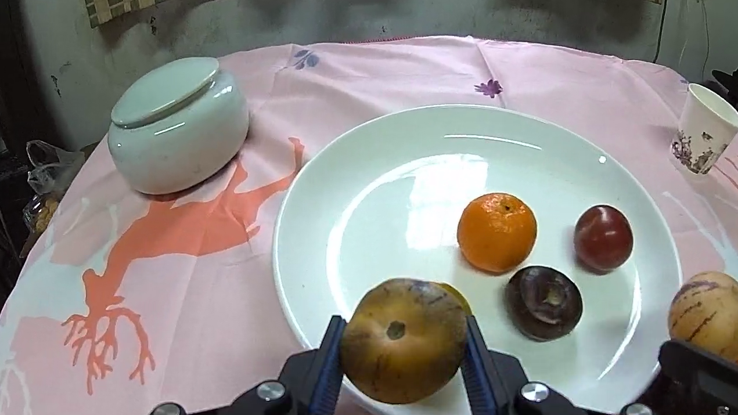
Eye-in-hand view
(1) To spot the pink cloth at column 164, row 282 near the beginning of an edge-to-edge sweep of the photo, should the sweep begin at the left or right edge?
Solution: left
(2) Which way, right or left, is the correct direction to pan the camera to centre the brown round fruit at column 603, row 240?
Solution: right
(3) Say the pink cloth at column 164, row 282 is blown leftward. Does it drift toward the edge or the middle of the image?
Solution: the edge
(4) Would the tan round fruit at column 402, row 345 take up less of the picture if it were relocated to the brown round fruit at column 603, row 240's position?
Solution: yes
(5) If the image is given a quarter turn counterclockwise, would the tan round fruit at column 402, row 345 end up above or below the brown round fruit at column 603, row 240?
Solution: below
